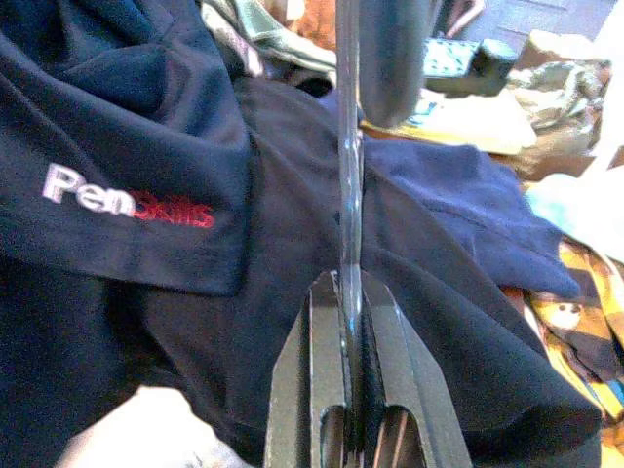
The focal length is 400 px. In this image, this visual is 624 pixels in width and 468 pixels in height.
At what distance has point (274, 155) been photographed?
0.606ft

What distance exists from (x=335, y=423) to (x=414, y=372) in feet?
0.056

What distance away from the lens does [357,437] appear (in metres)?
0.073

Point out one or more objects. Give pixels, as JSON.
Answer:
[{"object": "thin wire hanger", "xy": [347, 196]}]

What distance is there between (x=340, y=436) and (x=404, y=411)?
0.45 inches

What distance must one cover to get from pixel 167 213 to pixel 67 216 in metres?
0.033

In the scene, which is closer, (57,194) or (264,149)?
(57,194)

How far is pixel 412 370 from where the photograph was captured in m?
0.071

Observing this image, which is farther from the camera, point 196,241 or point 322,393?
point 196,241

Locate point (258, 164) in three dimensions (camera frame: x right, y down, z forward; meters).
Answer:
(-0.024, -0.030, 0.183)

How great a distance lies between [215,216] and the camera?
15.3cm

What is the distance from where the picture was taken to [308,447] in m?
0.062

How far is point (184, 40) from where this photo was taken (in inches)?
7.68

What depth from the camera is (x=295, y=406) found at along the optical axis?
6.7 centimetres

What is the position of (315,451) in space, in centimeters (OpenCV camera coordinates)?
(0.1, 3.5, 6.1)

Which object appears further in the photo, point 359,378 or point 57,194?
point 57,194

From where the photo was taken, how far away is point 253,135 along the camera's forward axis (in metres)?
0.195

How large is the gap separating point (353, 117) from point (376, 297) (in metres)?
0.041
